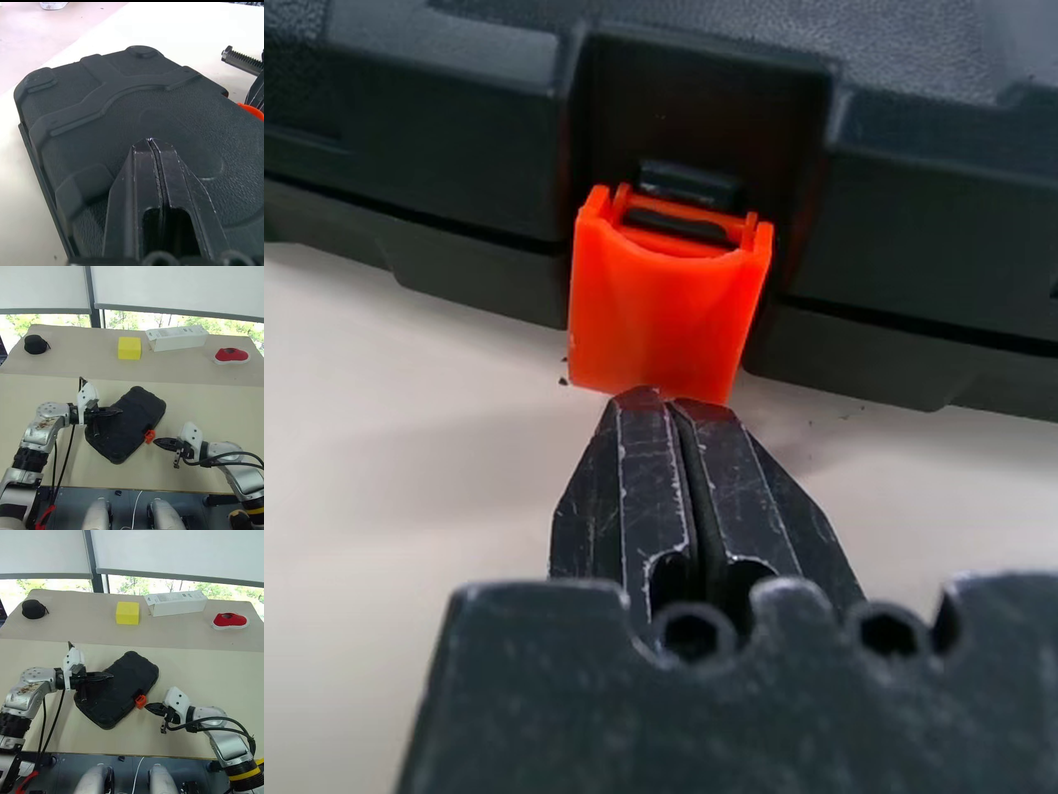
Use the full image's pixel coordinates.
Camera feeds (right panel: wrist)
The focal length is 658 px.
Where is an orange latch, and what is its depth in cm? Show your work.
Pixel: (667, 298)
Endpoints: (571, 279), (751, 318)
Apparent size = sqrt((751 - 571)**2 + (318 - 279)**2) = 184 px
Physical size ~ 2.8 cm
Distance = focal length * physical size / apparent size = 658 * 2.8 / 184 = 10.0 cm
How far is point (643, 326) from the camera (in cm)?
9.7
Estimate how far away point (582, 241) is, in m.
0.09
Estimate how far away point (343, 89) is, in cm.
9.5
